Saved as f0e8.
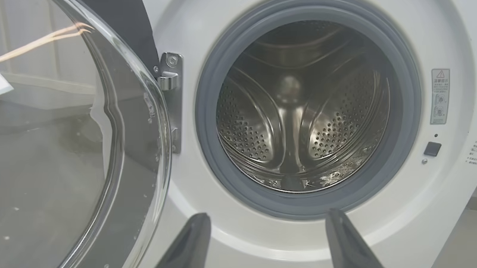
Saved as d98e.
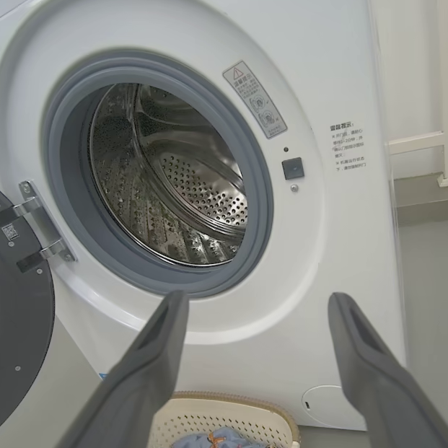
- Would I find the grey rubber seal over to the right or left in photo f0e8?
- right
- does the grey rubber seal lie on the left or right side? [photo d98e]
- left
